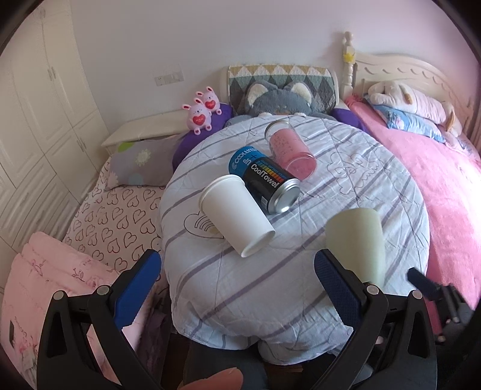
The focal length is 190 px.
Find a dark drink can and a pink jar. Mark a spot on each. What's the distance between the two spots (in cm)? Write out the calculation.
Dark drink can: at (274, 188), depth ≈ 24.1 cm
Pink jar: at (289, 151), depth ≈ 29.0 cm
Gap in the image plane ≈ 7.5 cm
Depth gap = 29.0 − 24.1 = 4.9 cm
Total distance = √(gap in the image plane² + depth gap²) = √(7.5² + 4.9²) = 9.0 cm
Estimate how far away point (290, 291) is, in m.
0.197
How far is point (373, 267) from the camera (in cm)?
14.4
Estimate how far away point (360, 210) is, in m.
0.177
